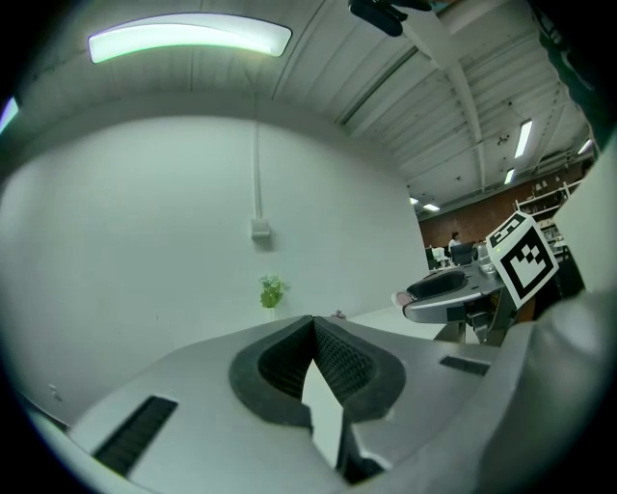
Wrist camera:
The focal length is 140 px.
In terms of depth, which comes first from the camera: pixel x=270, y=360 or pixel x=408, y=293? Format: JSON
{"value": "pixel x=270, y=360"}

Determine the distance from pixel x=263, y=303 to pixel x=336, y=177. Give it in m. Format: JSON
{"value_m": 1.013}

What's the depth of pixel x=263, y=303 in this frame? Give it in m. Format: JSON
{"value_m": 0.567}

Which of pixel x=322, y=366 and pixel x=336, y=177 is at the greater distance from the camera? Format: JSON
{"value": "pixel x=336, y=177"}

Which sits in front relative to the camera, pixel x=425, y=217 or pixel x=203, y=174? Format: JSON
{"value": "pixel x=203, y=174"}

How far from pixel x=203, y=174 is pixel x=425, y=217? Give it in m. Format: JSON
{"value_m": 6.065}

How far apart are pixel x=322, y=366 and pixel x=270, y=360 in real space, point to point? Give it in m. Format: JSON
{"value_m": 0.044}

